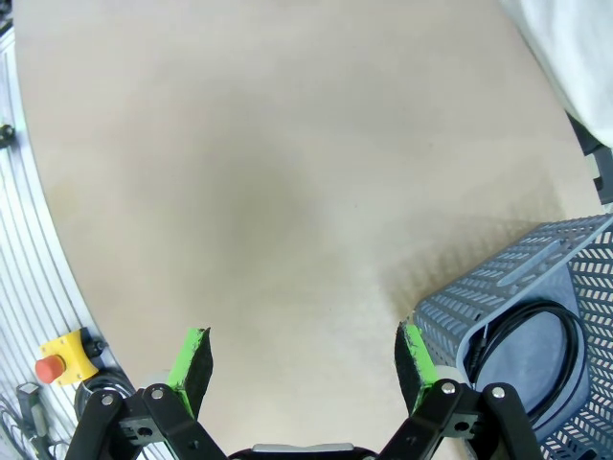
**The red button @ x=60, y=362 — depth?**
Its depth is about 398 millimetres.

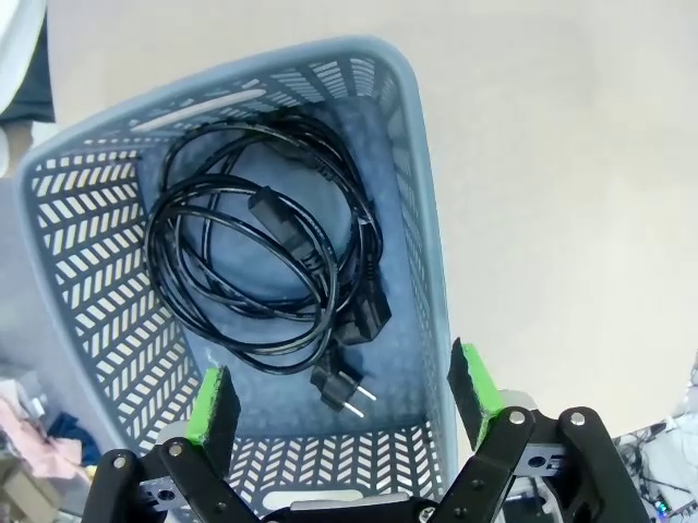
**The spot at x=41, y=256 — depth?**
Its depth is about 185 millimetres.

